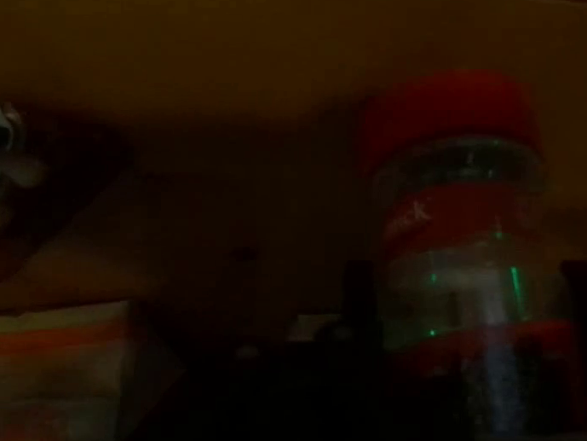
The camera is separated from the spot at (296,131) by 0.20 meters.
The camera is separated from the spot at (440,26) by 0.17 meters.
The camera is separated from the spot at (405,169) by 0.16 meters.
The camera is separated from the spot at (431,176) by 0.15 meters.
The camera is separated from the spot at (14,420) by 0.25 meters.
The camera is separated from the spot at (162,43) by 0.18 meters.
